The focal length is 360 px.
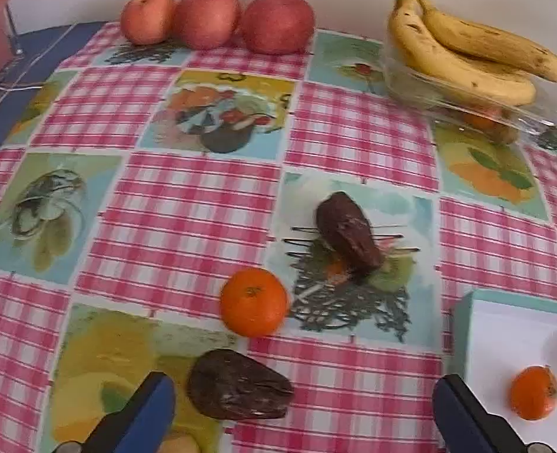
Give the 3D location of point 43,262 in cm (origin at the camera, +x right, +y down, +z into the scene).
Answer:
(-17.1, 2.0, 22.2)

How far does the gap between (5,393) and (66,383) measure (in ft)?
0.177

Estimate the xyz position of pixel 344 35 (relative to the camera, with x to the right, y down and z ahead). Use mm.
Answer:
(78, -243, 404)

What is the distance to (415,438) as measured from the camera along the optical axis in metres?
0.174

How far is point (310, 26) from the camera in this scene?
0.345m

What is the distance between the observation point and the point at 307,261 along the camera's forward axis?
23.3 centimetres

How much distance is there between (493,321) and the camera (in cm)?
21.1

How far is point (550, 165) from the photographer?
31.3cm

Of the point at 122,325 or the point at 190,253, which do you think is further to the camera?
the point at 190,253

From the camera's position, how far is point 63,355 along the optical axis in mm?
189

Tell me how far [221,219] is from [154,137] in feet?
0.337

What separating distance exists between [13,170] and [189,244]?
0.202 meters

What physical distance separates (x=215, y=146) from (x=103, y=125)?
11.2 cm

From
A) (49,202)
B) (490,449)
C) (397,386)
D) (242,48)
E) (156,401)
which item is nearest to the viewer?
(490,449)

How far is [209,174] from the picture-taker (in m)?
0.265

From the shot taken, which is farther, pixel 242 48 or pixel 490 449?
pixel 242 48

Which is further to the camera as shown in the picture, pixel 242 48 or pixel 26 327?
pixel 242 48

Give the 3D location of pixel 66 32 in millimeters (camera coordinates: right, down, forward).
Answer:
(-313, -297, 414)

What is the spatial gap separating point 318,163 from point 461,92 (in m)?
0.142

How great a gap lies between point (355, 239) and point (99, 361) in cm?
17.4

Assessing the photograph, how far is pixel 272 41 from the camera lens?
342 millimetres

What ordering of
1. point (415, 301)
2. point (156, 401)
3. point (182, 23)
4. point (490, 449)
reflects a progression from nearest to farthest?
1. point (490, 449)
2. point (156, 401)
3. point (415, 301)
4. point (182, 23)

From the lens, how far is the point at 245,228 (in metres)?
0.243
